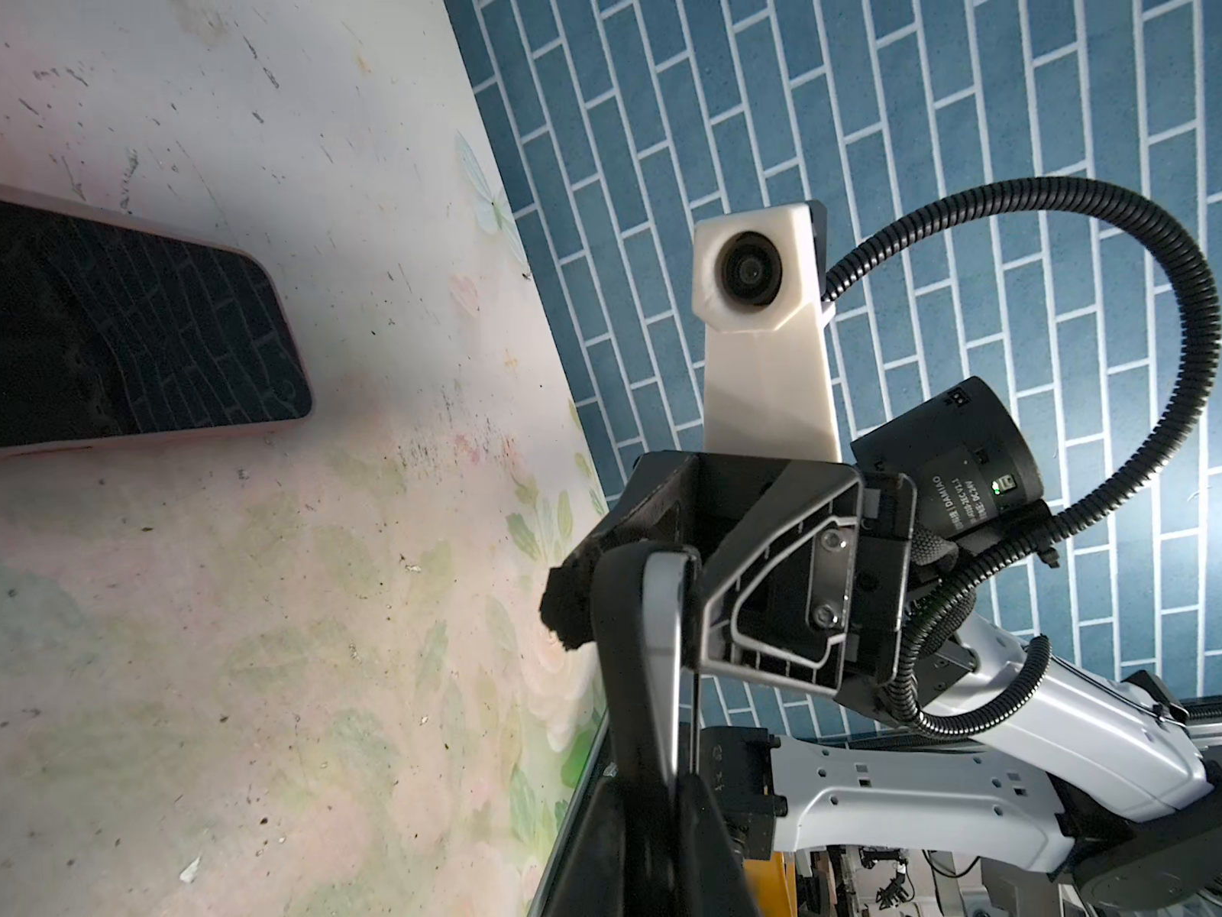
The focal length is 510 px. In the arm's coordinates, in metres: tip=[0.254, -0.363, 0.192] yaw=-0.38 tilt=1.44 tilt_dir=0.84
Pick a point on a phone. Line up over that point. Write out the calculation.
Phone: at (110, 332)
Where the gripper would land: (33, 874)
Error right in the picture: about -0.074 m (measured in the arm's xy plane; from this camera angle, the point appears right of the landing spot)
Error up in the picture: about 0.134 m
Picture right, in the arm's axes = (cos(yaw), sin(yaw)) = (cos(-0.38), sin(-0.38)) = (0.929, -0.371)
Picture up, in the arm's axes = (-sin(yaw), cos(yaw)) = (0.371, 0.929)
Move = error right * picture right + error up * picture up = -0.074 * (0.929, -0.371) + 0.134 * (0.371, 0.929) = (-0.019, 0.152) m
Goal = tip + move = (0.254, -0.363) + (-0.019, 0.152) = (0.235, -0.211) m
Length of the move = sqrt((-0.019)^2 + 0.152^2) = 0.153 m
Lined up before the move (within 0.02 m)? 0.153 >= 0.02, so no
